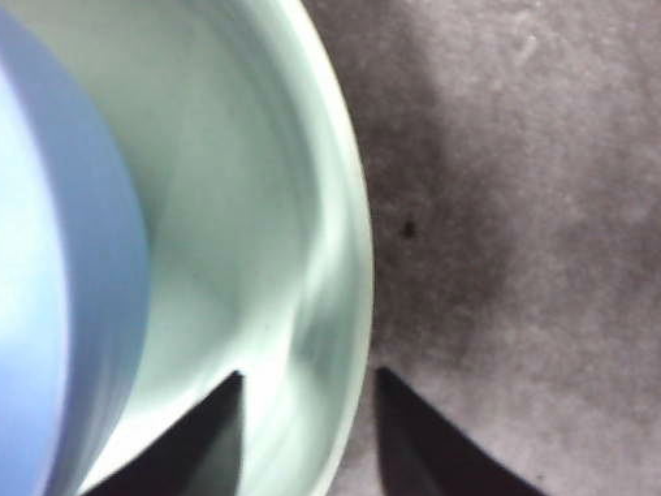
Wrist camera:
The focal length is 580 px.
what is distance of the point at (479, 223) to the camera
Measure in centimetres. It's 12.6 cm away.
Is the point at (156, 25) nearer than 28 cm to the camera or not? Yes
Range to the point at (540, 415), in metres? Maybe 0.127 m.
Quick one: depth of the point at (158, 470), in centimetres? Roughly 8.2 cm from the viewpoint.
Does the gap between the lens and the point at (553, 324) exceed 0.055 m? Yes
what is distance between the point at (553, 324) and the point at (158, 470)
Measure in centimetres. That's roughly 8.4 cm.
